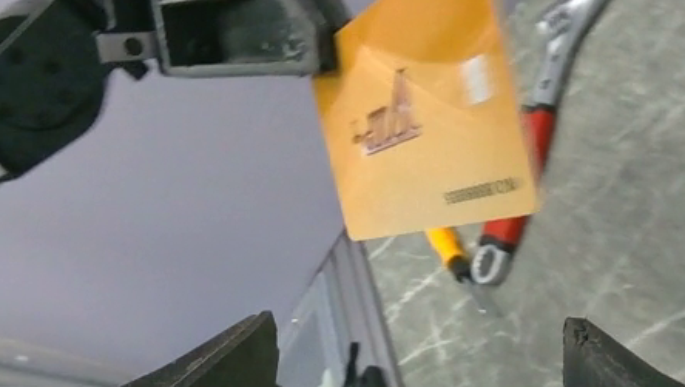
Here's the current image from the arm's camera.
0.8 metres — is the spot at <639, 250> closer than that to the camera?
Yes
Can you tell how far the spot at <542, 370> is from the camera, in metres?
The depth is 0.390 metres.
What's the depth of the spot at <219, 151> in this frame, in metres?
Maybe 0.662 metres.
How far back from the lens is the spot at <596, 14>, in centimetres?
About 47.0 centimetres from the camera.
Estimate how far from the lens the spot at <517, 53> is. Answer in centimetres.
54.9 centimetres.
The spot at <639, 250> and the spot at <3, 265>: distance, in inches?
About 23.8 inches, straight-line.
